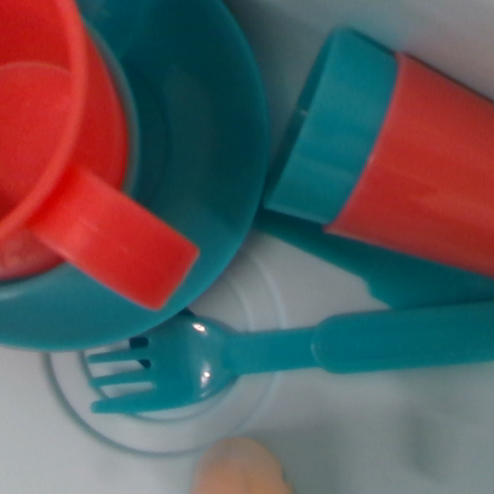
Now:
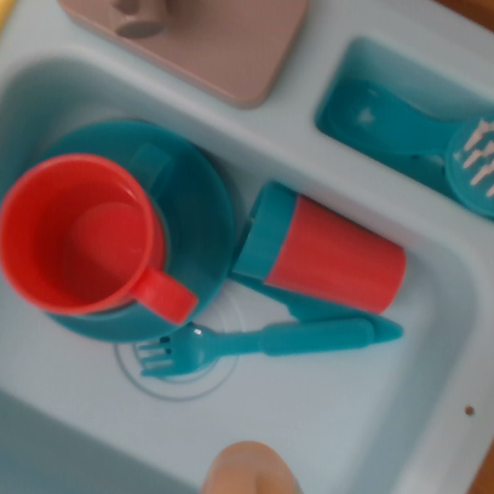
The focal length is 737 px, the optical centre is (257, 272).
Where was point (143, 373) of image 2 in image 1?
[98, 406]
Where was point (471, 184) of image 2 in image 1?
out of view
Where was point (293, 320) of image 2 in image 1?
[378, 307]
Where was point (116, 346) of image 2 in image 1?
[48, 357]
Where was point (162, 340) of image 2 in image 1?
[135, 344]
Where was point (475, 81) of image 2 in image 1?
out of view
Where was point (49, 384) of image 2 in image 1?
out of view
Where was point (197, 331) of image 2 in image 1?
[199, 326]
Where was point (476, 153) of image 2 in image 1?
out of view
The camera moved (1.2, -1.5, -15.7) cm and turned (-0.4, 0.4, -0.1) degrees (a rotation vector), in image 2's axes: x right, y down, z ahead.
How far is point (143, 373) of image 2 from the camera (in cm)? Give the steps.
In image 1: (98, 406)
Lens distortion: small
With the camera's turn undone = (98, 406) rotated by (0.4, -0.4, 0.1) degrees = (93, 401)
Parallax in x = 93 - 143 = -50 px
Pixels from centre = 93 - 257 = -164 px
Depth = (focal length × move right - pixels from centre × move ahead) / parallax = (737 × 1.2 - (-164) × (-15.7)) / (-50) = (884.4 - 2574.8) / (-50) = -1690.4 / (-50) = 33.8 cm
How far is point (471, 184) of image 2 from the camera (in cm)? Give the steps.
In image 1: out of view, so can't triangulate
Depth by eye ≈ 28.0 cm
